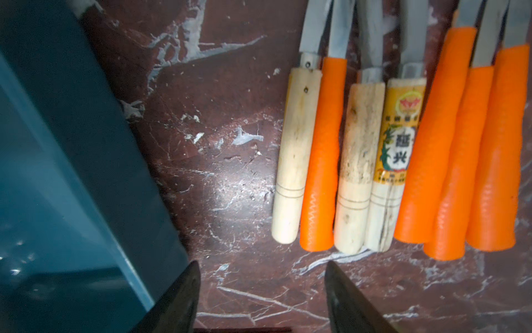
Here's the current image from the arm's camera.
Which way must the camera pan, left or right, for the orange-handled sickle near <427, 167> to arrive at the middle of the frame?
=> right
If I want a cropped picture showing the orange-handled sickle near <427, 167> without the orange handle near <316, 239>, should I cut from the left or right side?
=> left
